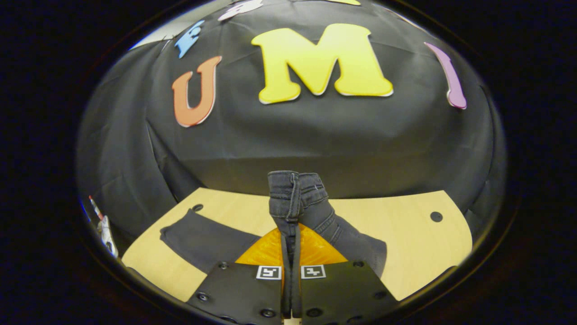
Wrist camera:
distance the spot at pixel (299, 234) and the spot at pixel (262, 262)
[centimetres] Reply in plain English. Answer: Straight-line distance, the spot at pixel (299, 234) to the spot at pixel (262, 262): 4.4 centimetres.
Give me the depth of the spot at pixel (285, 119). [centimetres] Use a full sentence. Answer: The camera sees the spot at pixel (285, 119) at a depth of 43.2 centimetres.
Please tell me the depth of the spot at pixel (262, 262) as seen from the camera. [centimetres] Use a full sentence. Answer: The depth of the spot at pixel (262, 262) is 7.4 centimetres.
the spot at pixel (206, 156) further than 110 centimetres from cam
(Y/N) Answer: N
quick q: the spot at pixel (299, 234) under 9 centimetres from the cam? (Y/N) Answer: N
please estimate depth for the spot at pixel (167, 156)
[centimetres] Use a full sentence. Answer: The camera is separated from the spot at pixel (167, 156) by 59.0 centimetres.
